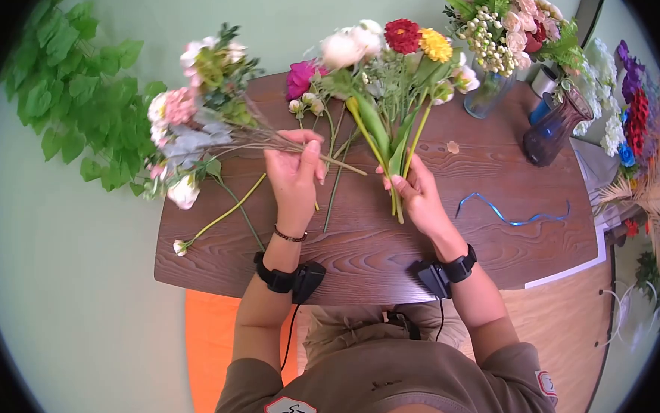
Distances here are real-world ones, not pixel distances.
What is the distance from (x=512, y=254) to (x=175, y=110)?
579 mm

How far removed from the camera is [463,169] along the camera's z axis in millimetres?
414

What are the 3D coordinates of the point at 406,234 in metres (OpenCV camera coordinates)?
(0.134, 0.049, 0.386)

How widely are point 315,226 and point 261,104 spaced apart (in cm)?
45.2

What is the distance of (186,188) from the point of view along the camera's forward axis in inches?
9.13

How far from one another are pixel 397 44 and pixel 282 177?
7.54 inches

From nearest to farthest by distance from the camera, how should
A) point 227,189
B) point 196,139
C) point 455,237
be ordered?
point 196,139
point 455,237
point 227,189

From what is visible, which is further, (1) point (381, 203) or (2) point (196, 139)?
(1) point (381, 203)

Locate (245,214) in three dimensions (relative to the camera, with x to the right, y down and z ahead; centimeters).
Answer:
(-17.3, 1.6, 44.9)

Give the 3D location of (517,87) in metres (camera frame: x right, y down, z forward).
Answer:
(0.677, -0.425, 0.536)

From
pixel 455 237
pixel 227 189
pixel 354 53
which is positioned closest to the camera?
pixel 354 53

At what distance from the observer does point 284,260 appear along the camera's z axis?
30.3 cm

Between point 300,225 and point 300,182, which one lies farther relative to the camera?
point 300,225

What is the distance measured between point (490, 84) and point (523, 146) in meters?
0.191

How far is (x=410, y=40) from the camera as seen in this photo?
166mm

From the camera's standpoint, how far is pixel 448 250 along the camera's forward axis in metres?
0.292

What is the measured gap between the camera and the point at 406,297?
0.358m

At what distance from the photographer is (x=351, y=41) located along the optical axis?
0.531 feet

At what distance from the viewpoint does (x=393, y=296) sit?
0.362 meters

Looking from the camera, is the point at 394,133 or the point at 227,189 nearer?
the point at 394,133

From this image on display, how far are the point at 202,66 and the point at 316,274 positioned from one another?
0.321 meters

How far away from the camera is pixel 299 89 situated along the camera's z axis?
49.4 cm

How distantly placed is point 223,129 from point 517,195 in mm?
557
